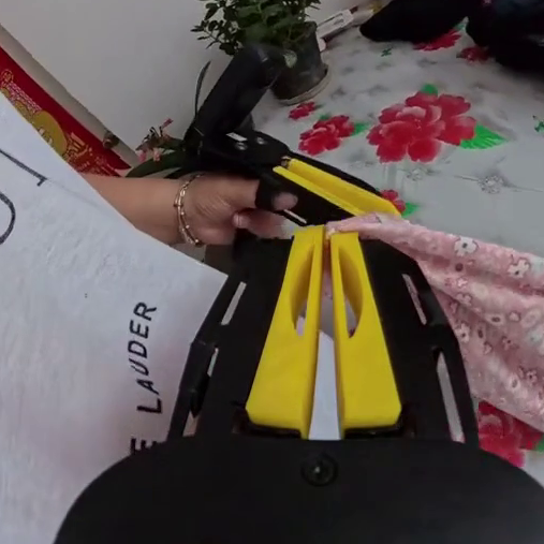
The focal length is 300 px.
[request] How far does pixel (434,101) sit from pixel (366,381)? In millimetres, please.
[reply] ~484 mm
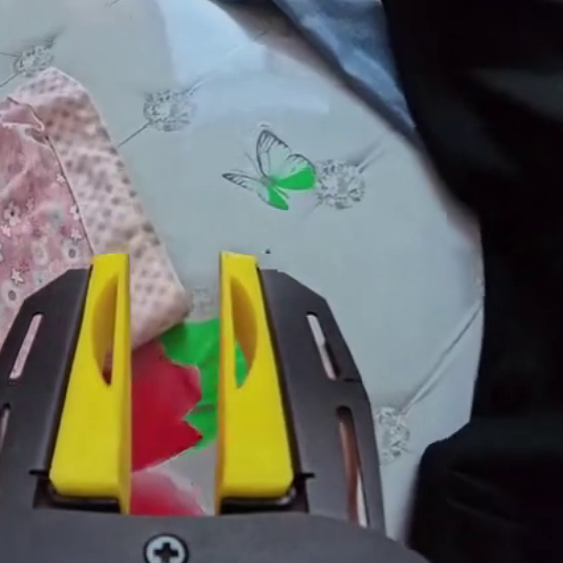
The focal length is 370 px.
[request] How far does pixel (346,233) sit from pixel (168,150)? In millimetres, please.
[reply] ~107 mm
